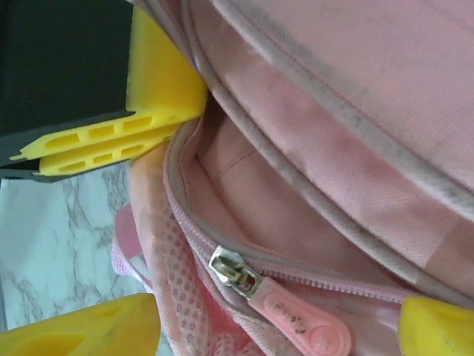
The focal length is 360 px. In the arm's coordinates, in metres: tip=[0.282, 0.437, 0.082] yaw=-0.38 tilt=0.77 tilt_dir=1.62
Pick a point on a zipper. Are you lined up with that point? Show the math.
Zipper: at (317, 333)
Going straight down, the gripper lands at: (291, 310)
Gap right in the picture ≈ 0.007 m
Gap up in the picture ≈ -0.006 m
Picture right, in the arm's axes = (cos(yaw), sin(yaw)) = (cos(-0.38), sin(-0.38)) = (0.929, -0.371)
Picture up, in the arm's axes = (-sin(yaw), cos(yaw)) = (0.371, 0.929)
Move = gap right × picture right + gap up × picture up = 0.007 × (0.929, -0.371) + (-0.006) × (0.371, 0.929) = (0.004, -0.008) m
Target = tip + move = (0.282, 0.437) + (0.004, -0.008) = (0.286, 0.429) m
Distance to move = √(0.004² + (-0.008)²) = 0.009 m
Lined up (within 0.02 m)? 0.009 < 0.02, so yes
